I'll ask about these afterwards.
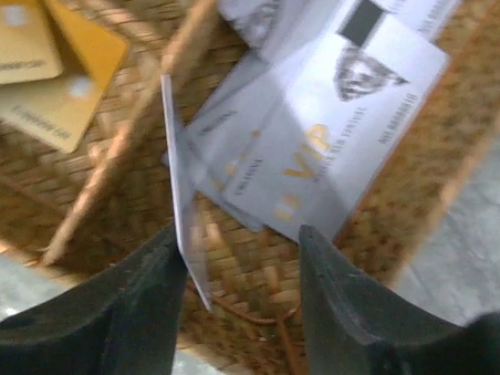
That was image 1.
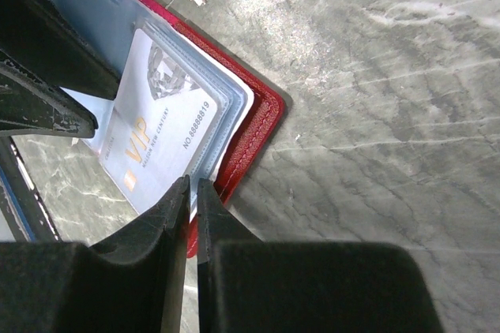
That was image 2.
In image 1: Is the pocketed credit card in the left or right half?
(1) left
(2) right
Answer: 2
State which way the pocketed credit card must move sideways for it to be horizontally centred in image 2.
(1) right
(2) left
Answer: 1
